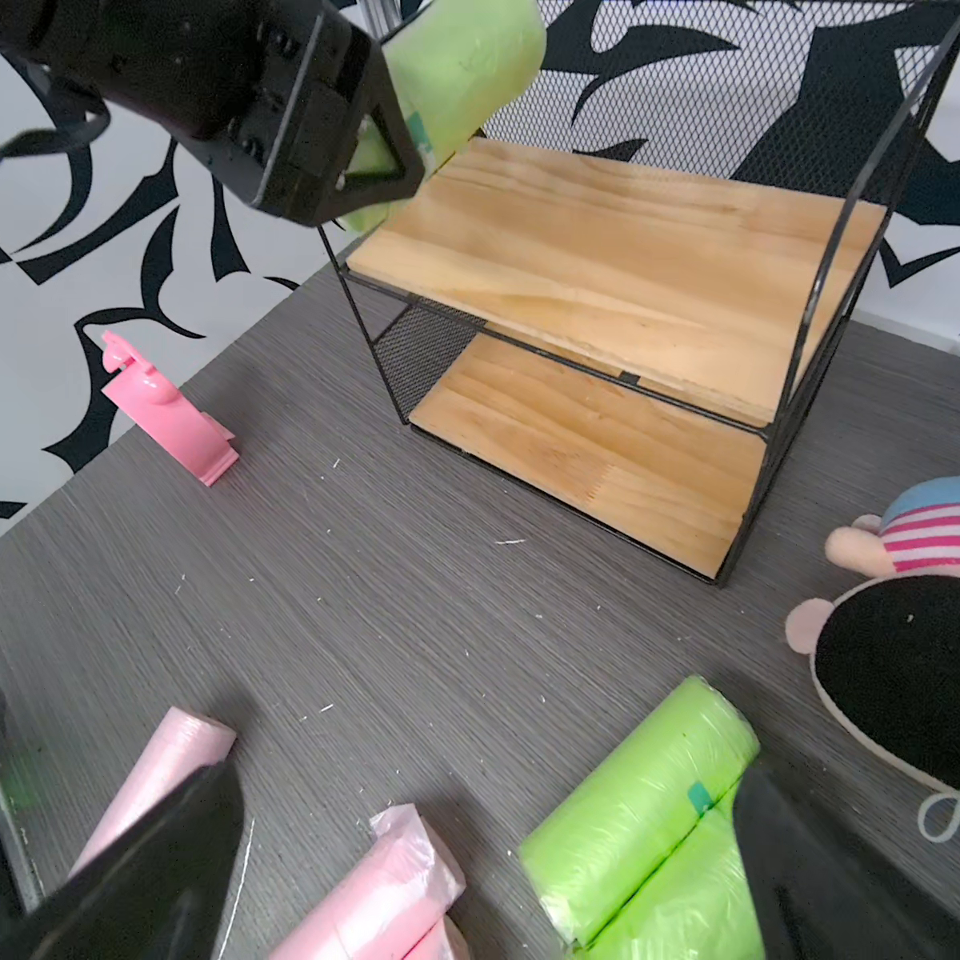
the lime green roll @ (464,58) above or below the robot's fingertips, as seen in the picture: above
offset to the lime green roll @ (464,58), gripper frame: left by 18 mm, then up by 143 mm, then forward by 249 mm
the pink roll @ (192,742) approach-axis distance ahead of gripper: 180 mm
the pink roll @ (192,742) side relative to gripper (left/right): left
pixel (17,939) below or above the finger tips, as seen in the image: below
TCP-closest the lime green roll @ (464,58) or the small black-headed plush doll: the small black-headed plush doll
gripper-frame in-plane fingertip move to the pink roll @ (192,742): left by 201 mm, then down by 209 mm
